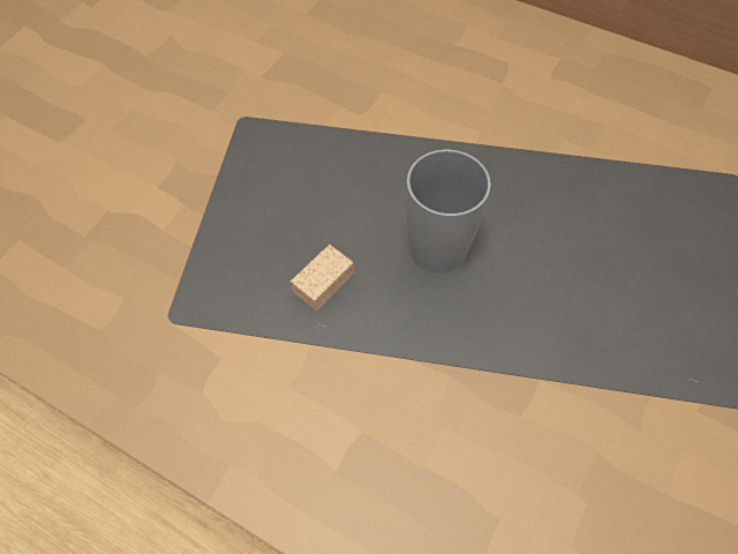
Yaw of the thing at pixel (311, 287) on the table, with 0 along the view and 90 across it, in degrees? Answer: 42 deg
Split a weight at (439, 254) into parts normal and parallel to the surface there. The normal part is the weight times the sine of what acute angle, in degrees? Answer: 4 deg
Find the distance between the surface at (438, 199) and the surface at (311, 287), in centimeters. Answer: 16.0 cm
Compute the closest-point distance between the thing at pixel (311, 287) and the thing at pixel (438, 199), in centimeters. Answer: 6.0 cm
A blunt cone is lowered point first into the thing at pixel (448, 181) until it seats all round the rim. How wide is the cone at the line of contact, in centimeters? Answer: 7.1 cm
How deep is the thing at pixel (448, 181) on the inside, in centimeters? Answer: 10.9 cm
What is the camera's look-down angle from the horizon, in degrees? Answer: 61 deg
